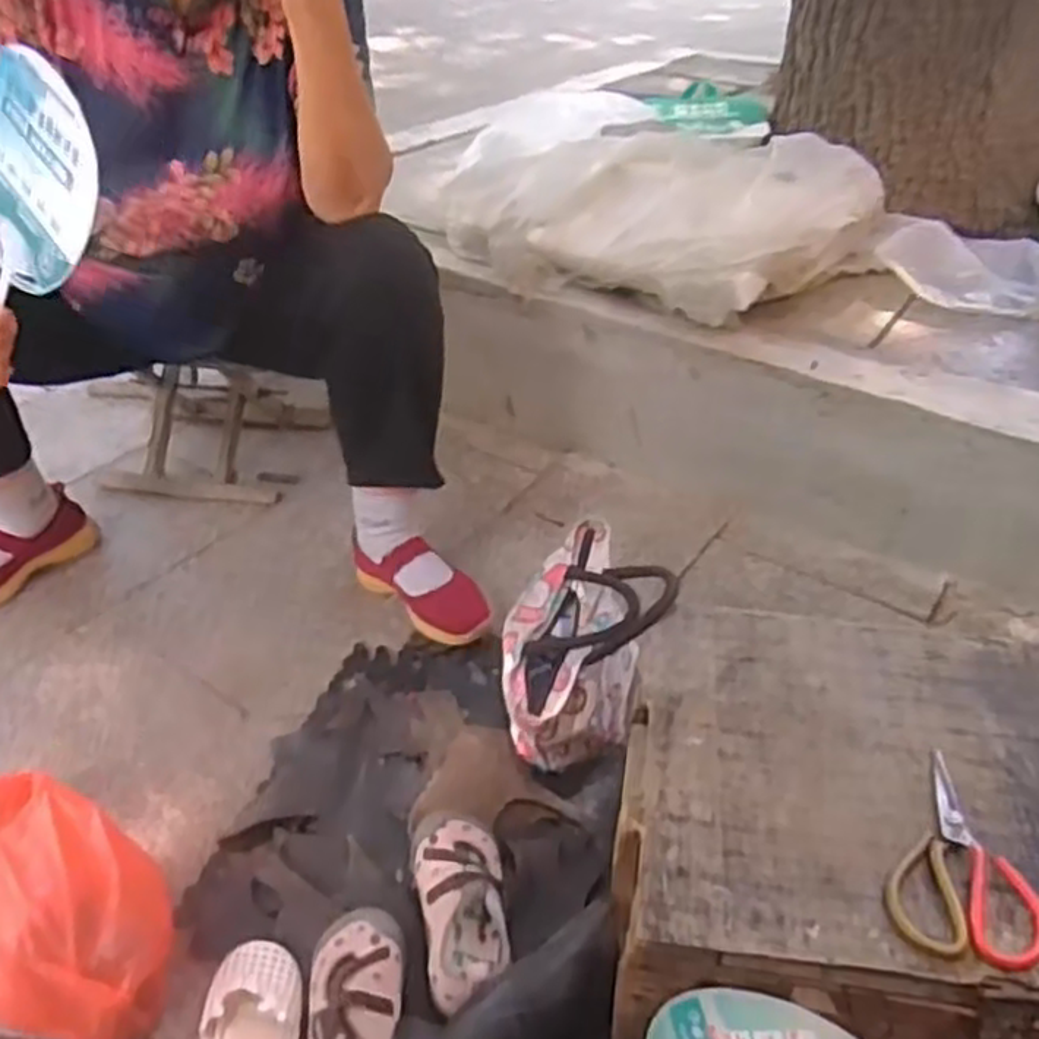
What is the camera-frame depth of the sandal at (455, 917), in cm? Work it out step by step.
Opposite edges: (445, 819), (471, 997)
True size across the line of sight: about 15.8 cm
Apparent size = sqrt((471 - 445)^2 + (997 - 819)^2) = 180 px
Focal length: about 940 px
Distance = focal length * true size / apparent size = 940 * 15.8 / 180 = 82.5 cm
